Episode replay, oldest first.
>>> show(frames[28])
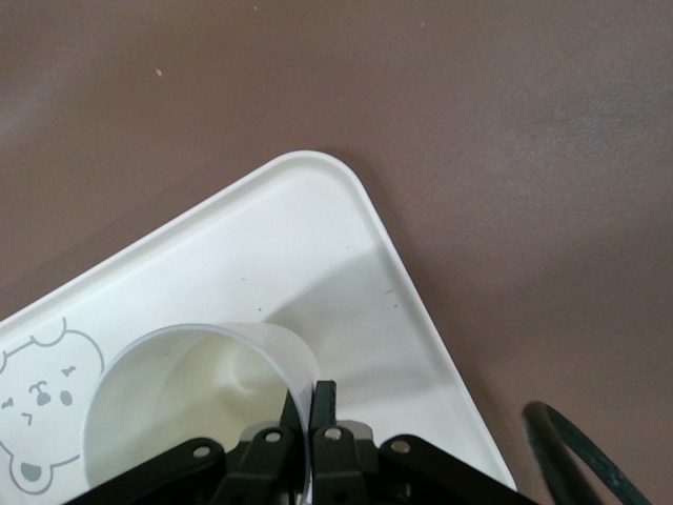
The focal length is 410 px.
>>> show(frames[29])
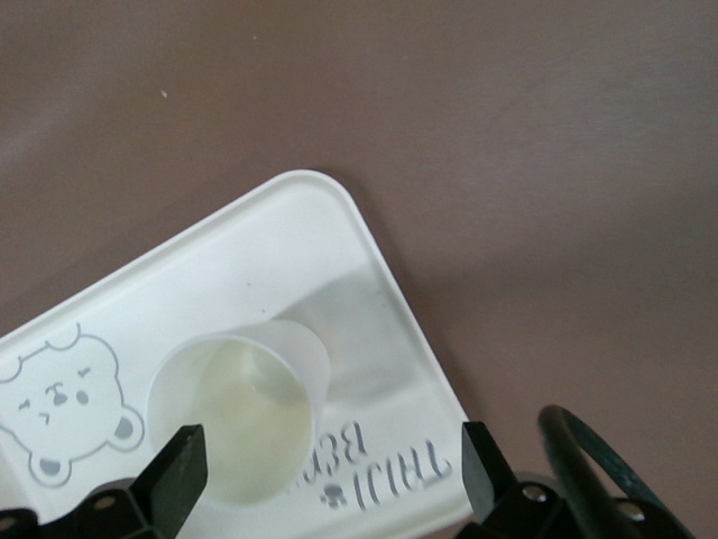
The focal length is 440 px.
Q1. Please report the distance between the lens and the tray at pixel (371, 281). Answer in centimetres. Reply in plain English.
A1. Roughly 25.3cm from the viewpoint.

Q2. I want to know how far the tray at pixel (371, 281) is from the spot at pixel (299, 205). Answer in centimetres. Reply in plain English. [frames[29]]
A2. ~6.0cm

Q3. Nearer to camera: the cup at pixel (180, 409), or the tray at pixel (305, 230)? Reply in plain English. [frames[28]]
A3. The closer one is the cup.

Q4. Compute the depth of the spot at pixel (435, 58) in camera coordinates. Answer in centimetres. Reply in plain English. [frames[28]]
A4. 20.0cm, roughly.

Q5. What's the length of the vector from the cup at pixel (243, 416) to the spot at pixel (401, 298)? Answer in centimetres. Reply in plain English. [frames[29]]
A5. They're about 10.9cm apart.

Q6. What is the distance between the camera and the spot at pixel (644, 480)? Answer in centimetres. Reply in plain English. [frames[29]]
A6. It's roughly 24.6cm from the lens.

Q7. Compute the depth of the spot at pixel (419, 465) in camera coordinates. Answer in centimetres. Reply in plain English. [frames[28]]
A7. 10.1cm from the camera.

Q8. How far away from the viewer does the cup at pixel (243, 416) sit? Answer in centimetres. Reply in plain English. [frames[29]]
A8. 23.9cm, roughly.

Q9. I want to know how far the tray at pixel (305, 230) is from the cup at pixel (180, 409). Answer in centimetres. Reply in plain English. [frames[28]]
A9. 10.3cm or so.

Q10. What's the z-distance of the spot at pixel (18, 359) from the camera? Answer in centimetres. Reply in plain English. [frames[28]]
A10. About 25.4cm from the camera.

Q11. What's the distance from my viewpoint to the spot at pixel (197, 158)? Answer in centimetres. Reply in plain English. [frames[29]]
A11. Roughly 26.2cm from the viewpoint.

